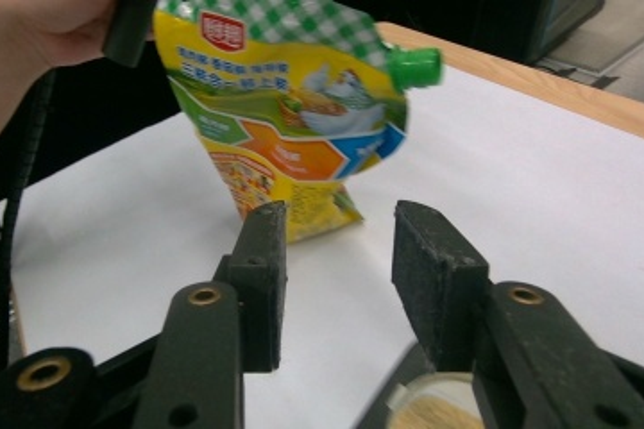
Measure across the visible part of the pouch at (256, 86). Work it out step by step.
Physical size ≈ 13.9 cm
Edge pixels: (155, 29), (384, 158)
Apparent size = √((384 − 155)² + (158 − 29)²) = 263 px
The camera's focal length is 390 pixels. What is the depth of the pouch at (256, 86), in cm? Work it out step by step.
Depth = focal length × physical size / apparent size = 390 × 13.9 / 263 = 20.6 cm
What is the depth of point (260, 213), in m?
0.102
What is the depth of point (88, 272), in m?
0.335
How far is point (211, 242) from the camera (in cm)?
33.6
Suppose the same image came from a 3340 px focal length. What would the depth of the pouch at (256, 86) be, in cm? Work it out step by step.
Depth = focal length × physical size / apparent size = 3340 × 13.9 / 263 = 176.5 cm
